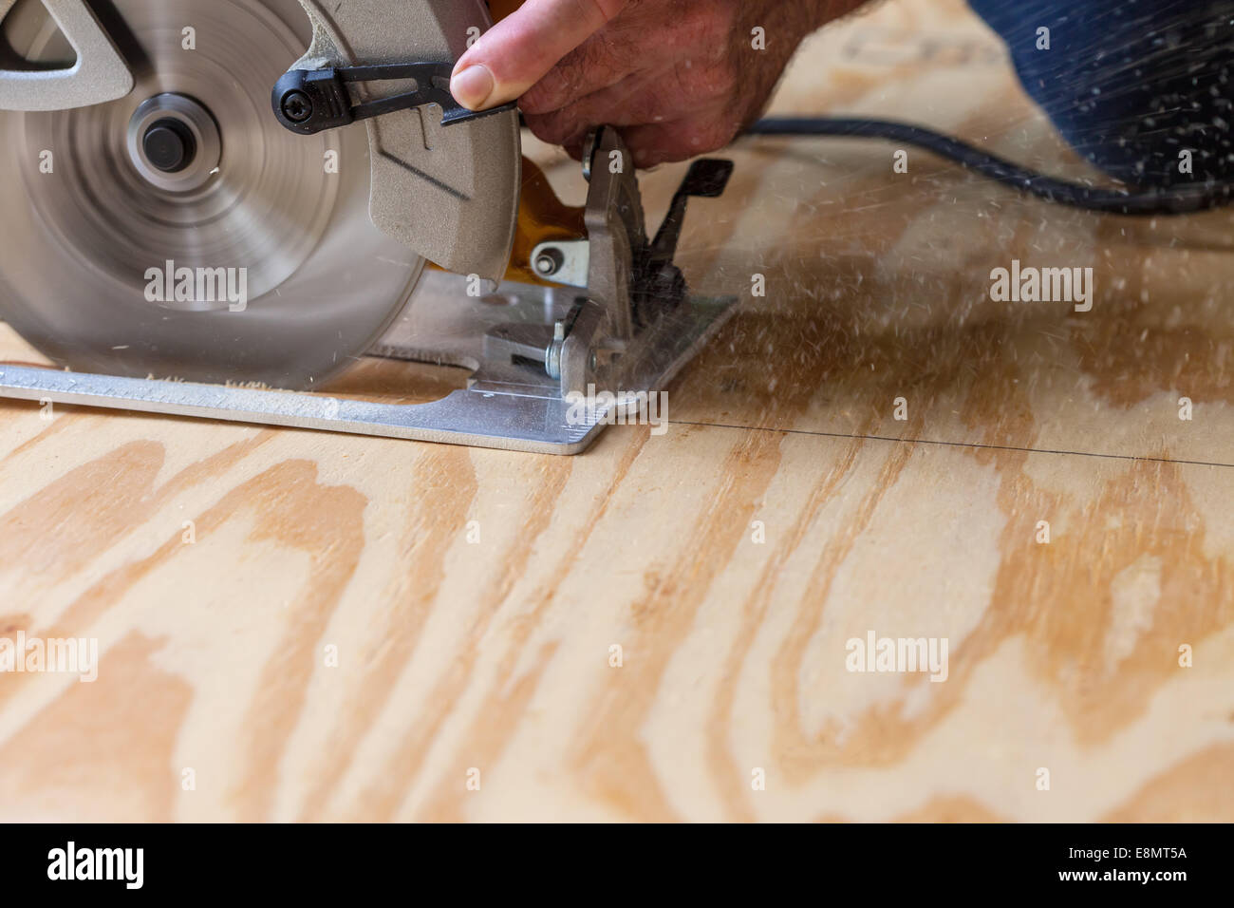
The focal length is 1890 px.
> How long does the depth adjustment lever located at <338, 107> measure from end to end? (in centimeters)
9.5 centimeters
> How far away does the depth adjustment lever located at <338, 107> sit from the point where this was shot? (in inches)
29.3 inches
